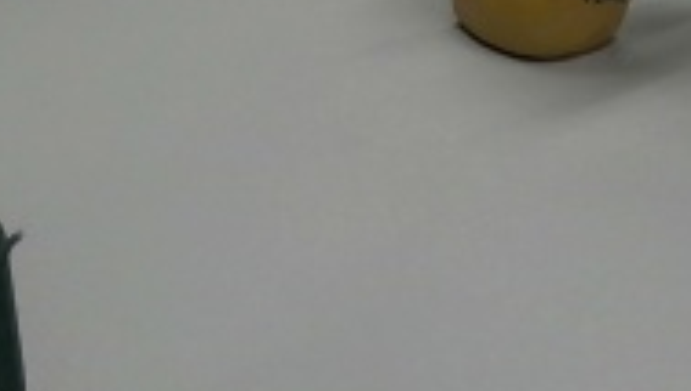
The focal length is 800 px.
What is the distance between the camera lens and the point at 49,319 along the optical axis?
201 millimetres

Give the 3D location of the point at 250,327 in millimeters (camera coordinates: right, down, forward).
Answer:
(-25, 35, 207)

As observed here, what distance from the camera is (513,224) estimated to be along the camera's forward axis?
0.844 feet

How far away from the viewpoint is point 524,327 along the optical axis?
0.22m

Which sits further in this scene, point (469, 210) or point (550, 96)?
point (550, 96)

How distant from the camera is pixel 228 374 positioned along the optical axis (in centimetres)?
19.3

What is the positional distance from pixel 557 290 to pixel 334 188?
0.08 m

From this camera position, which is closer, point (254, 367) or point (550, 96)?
point (254, 367)

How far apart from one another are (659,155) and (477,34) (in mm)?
104

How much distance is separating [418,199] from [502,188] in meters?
0.03

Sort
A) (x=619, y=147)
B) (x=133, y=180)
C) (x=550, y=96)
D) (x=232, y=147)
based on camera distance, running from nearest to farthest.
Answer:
(x=133, y=180) < (x=232, y=147) < (x=619, y=147) < (x=550, y=96)

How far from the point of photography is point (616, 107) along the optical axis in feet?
1.10

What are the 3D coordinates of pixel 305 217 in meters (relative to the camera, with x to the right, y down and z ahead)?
(-0.013, 0.007, 0.249)

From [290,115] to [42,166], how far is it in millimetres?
93

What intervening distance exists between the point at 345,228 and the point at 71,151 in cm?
9.8

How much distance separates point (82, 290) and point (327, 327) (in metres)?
0.07

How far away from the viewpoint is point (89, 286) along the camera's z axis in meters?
0.21

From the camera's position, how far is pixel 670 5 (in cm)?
44.6

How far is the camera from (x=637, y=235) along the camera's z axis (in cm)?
26.0

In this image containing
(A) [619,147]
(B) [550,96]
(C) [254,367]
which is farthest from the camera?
(B) [550,96]

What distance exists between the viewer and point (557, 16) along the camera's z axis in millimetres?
347

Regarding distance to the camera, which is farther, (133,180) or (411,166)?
(411,166)

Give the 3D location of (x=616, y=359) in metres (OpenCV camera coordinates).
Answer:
(0.072, 0.044, 0.212)
